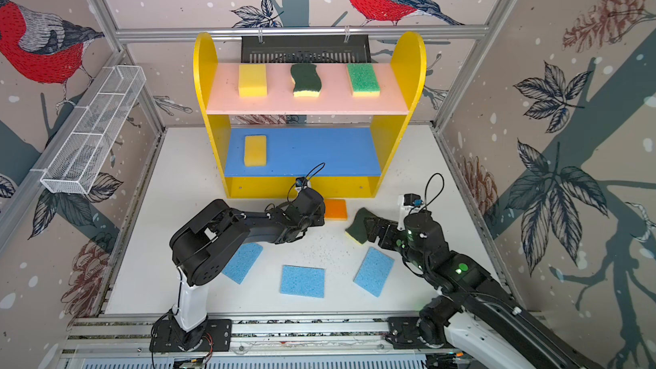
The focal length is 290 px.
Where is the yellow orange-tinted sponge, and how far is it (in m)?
(255, 146), 0.946 m
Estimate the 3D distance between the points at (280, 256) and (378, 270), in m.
0.287
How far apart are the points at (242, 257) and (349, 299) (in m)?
0.323
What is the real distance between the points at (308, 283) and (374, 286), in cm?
18.4
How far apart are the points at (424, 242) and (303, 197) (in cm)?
28.8
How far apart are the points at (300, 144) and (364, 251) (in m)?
0.390
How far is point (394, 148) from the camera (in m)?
0.818
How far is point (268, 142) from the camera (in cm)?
97.8
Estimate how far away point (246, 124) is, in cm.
127.0
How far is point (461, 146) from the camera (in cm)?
112.1
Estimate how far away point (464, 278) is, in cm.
54.1
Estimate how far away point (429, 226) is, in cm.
58.3
